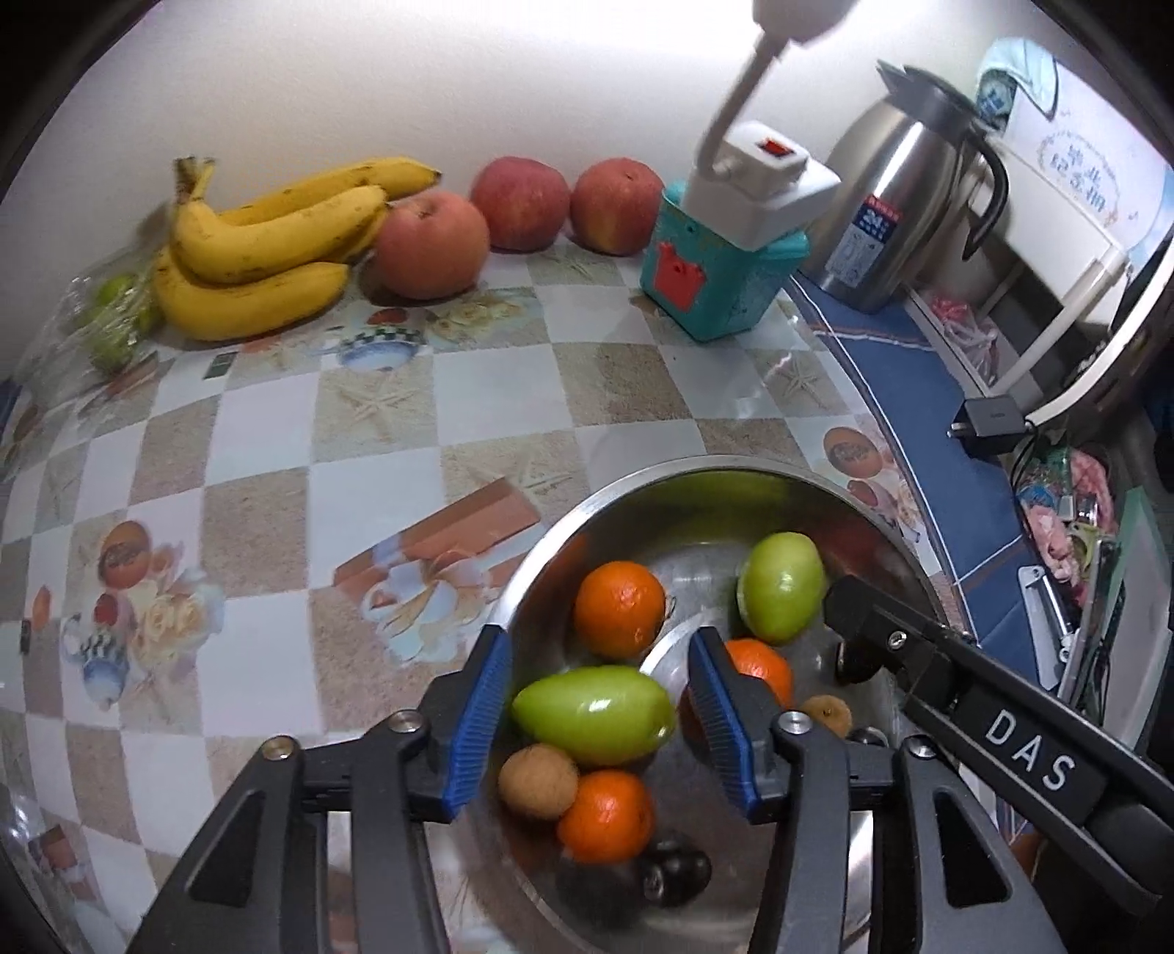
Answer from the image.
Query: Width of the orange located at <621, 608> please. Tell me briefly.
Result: Around 3.4 cm, I'd say.
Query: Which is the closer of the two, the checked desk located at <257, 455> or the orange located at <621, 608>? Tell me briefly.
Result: The orange is closer to the camera.
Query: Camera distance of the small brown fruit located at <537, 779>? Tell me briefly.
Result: Roughly 12.0 cm from the viewpoint.
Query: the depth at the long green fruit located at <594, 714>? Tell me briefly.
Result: Maybe 13.8 cm.
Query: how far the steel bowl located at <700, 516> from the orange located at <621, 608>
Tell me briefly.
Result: Roughly 6.7 cm in a straight line.
